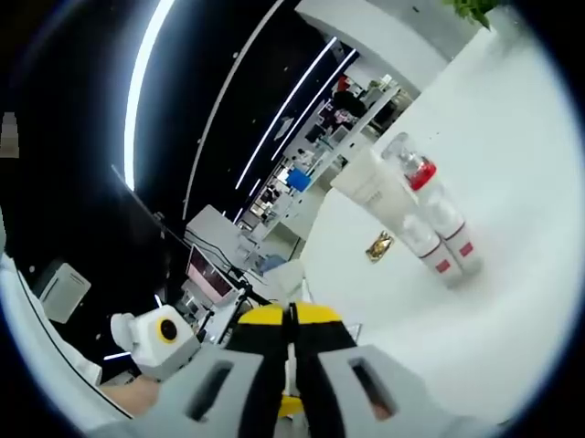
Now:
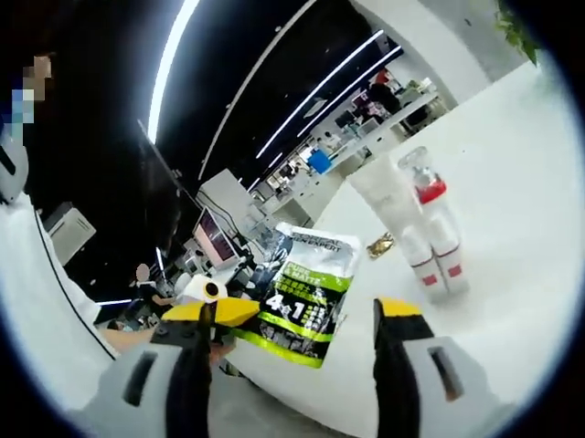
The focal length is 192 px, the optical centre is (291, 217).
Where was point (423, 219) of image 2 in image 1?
[420, 206]
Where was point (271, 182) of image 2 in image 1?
[254, 209]
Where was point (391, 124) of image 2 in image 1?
[360, 128]
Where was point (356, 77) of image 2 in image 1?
[318, 89]
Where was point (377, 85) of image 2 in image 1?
[340, 92]
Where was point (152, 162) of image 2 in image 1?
[132, 208]
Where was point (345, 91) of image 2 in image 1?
[309, 106]
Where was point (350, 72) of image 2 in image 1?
[311, 86]
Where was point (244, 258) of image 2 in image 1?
[243, 290]
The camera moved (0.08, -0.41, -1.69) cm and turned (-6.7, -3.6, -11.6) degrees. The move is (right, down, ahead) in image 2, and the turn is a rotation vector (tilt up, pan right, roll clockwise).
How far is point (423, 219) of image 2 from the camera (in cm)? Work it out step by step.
Same point in image 1: (420, 206)
Lens distortion: too large to triangulate
Depth by eye ≈ 15.9 cm
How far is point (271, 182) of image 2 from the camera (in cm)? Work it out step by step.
Same point in image 1: (254, 209)
Lens distortion: small
Without the rotation = (254, 209) rotated by (6.7, 3.6, 11.6) degrees = (271, 180)
Disparity in y = 180 − 182 = -2 px, too small to triangulate
Depth by eye ≈ 538.7 cm
